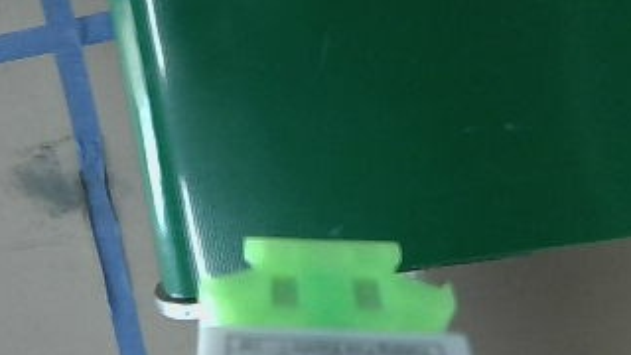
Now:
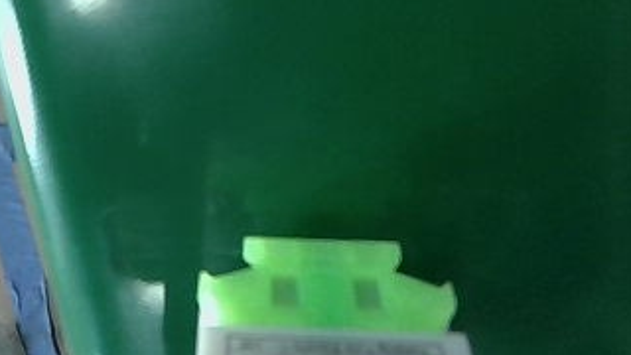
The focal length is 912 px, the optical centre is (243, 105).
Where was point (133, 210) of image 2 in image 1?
[172, 0]
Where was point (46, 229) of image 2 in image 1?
[121, 17]
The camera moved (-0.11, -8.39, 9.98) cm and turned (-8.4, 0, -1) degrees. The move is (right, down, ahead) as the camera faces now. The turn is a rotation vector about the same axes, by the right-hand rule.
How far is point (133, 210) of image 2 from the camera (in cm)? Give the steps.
In image 1: (172, 0)
Lens distortion: small
With the camera's turn undone = (172, 0) rotated by (8.4, 0, 1) degrees = (173, -140)
Disparity in y = -140 - 210 = -350 px
Pixels from centre = -140 - 105 = -245 px
Depth = (focal length · move down - pixels from centre · move ahead) / disparity = (912 · (-8.39) - (-245) · 9.98) / (-350) = (-7651.68 - (-2445.1)) / (-350) = -5206.58 / (-350) = 14.9 cm
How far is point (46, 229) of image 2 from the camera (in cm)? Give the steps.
In image 1: (121, 17)
Lens distortion: small
With the camera's turn undone = (121, 17) rotated by (8.4, 0, 1) degrees = (121, -123)
Disparity in y = -123 - 229 = -352 px
Pixels from centre = -123 - 105 = -228 px
Depth = (focal length · move down - pixels from centre · move ahead) / disparity = (912 · (-8.39) - (-228) · 9.98) / (-352) = (-7651.68 - (-2275.44)) / (-352) = -5376.24 / (-352) = 15.3 cm
